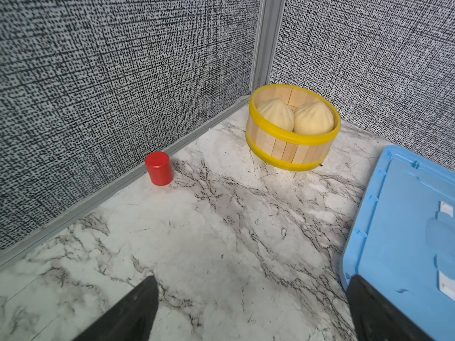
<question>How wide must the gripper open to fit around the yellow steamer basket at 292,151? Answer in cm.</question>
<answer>Just about 13.8 cm.</answer>
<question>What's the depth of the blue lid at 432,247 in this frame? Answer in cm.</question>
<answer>26.9 cm, roughly.</answer>
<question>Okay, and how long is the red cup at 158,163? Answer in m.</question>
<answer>I'd put the red cup at 158,163 at 0.044 m.</answer>
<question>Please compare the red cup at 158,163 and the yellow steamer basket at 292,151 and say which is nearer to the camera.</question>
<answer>Should be the red cup.</answer>
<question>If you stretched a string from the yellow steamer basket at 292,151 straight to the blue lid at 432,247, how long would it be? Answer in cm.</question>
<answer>I'd say 23.0 cm.</answer>
